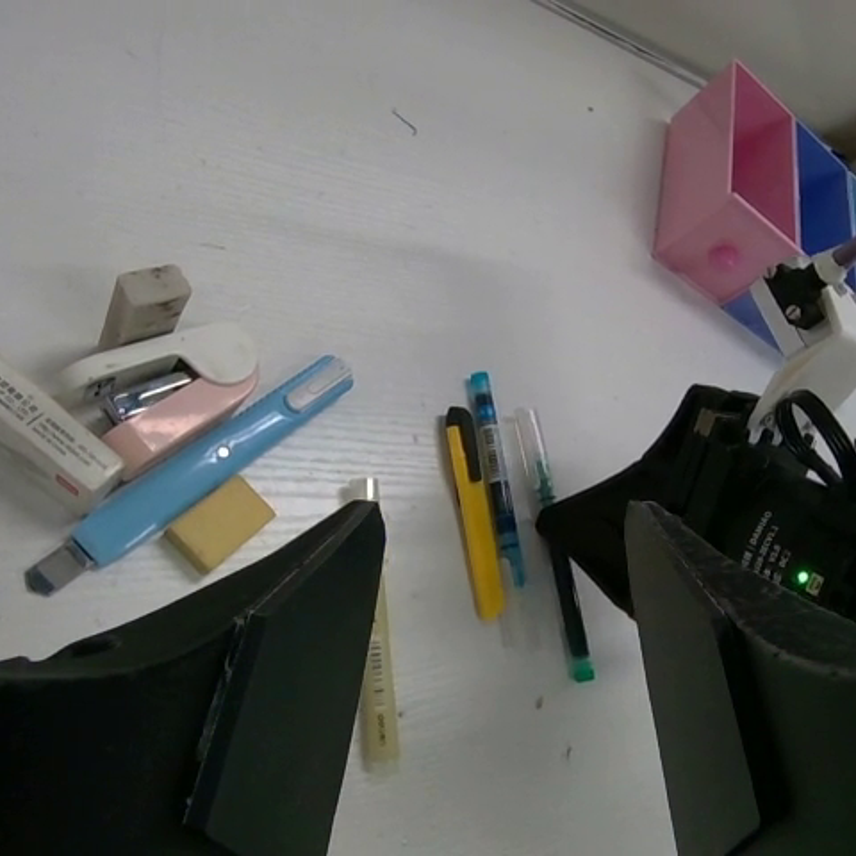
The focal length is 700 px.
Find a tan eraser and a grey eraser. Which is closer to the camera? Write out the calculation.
Tan eraser: at (218, 521), depth: about 25.8 cm
Grey eraser: at (147, 300), depth: about 22.7 cm
Comparison: 22.7 < 25.8
Closer to the camera: grey eraser
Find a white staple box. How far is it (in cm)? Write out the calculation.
Position in the image: (25, 419)
Opposite edges: (14, 452), (54, 402)
Size in pixels = sqrt((54 - 14)^2 + (452 - 402)^2) = 64 px
Physical size: about 2.0 cm
Depth = focal length * physical size / size in pixels = 700 * 2.0 / 64 = 21.9 cm
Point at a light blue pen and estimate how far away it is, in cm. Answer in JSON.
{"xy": [204, 473], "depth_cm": 26.1}
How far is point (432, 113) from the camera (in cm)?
42.0
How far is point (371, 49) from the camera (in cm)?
40.8
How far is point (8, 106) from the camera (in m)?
0.27
